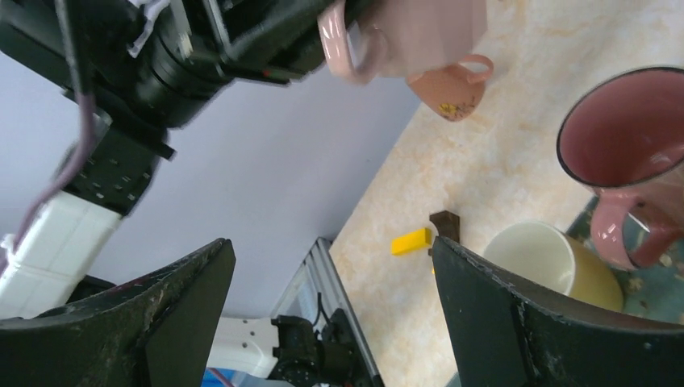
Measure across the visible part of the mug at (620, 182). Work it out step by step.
Physical span ~ 13.3 cm
Opposite edges: (620, 75), (620, 268)
Apparent span = 268 - 75 = 193 px
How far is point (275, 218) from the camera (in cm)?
75.8
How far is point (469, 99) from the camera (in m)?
0.52
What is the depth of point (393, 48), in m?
0.18
